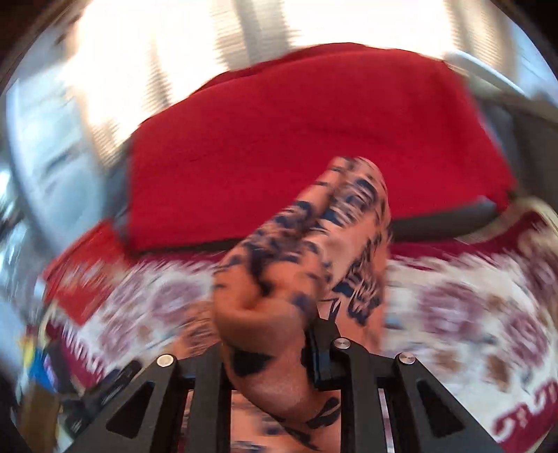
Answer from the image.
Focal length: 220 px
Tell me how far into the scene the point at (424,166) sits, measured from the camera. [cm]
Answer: Close to 37.6 cm.
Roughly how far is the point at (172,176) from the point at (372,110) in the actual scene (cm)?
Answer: That's roughly 55.5 cm.
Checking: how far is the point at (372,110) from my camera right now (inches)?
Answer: That's 15.4 in.
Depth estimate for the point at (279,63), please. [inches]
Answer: Roughly 18.9 in from the viewpoint.
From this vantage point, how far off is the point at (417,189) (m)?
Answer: I'd estimate 0.386 m.
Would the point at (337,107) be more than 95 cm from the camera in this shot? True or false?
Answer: false
